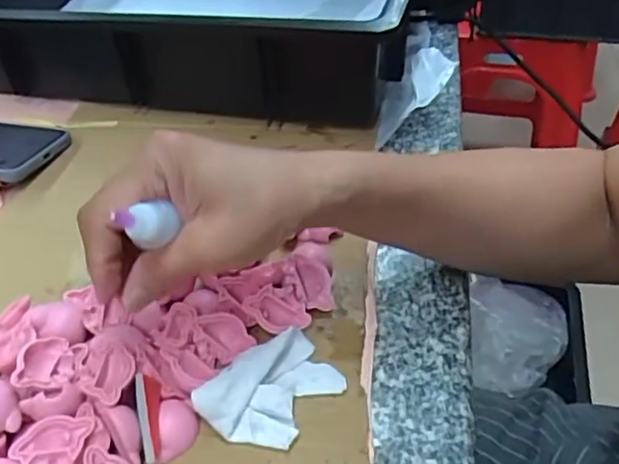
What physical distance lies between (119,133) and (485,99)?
1373mm

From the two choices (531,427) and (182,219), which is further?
(531,427)

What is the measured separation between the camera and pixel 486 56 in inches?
49.24

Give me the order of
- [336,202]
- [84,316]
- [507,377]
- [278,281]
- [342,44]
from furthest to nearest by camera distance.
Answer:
[507,377] → [342,44] → [278,281] → [84,316] → [336,202]

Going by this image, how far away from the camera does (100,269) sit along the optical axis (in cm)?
27.5

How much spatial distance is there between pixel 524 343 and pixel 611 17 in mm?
611

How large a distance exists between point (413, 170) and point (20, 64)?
0.393 meters

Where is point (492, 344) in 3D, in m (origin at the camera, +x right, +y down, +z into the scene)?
(0.290, 0.178, 1.026)

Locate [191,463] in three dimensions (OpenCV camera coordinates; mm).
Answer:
(-59, 114, 308)

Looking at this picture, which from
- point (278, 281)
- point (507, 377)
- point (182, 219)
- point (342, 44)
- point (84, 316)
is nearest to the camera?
point (182, 219)

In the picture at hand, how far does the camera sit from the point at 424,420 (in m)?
0.328

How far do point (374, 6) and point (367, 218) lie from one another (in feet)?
1.396

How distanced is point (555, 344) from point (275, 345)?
2.789 feet

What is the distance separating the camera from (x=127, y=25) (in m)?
0.463

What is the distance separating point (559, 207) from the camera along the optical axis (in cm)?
36.2

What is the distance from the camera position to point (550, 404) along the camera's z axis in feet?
1.531

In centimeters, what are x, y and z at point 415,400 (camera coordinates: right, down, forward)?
(5.5, 8.8, 33.7)

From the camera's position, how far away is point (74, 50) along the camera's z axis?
49.8 centimetres

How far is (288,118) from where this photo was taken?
51.2 cm

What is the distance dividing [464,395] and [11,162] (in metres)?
0.366

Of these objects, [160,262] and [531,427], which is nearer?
[160,262]

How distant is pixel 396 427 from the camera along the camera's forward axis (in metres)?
0.326

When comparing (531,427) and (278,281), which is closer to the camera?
(278,281)
